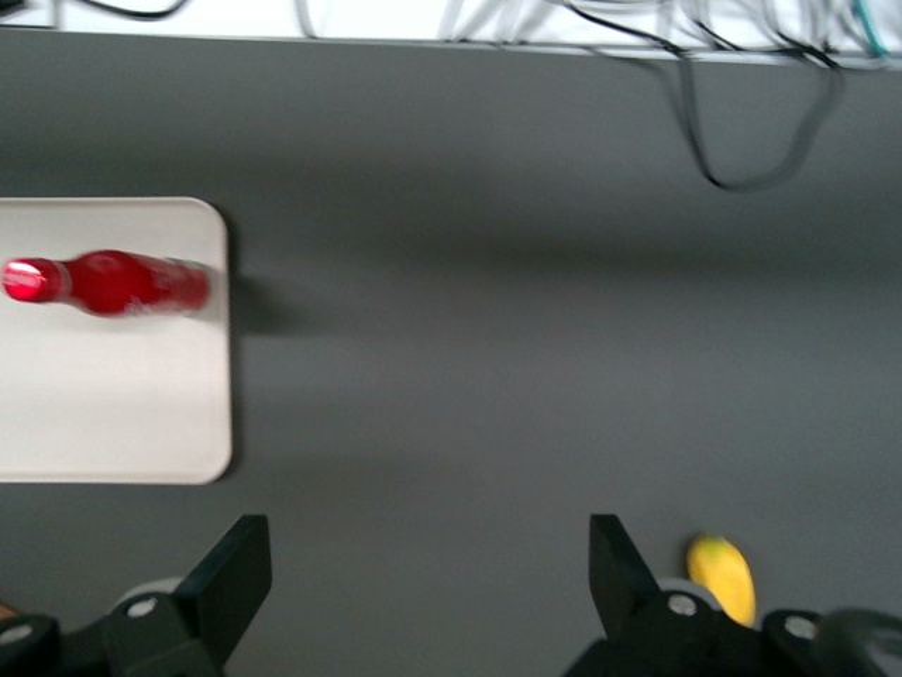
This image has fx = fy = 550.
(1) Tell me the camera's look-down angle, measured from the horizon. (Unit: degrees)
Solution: 86°
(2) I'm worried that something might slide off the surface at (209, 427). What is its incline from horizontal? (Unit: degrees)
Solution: 2°
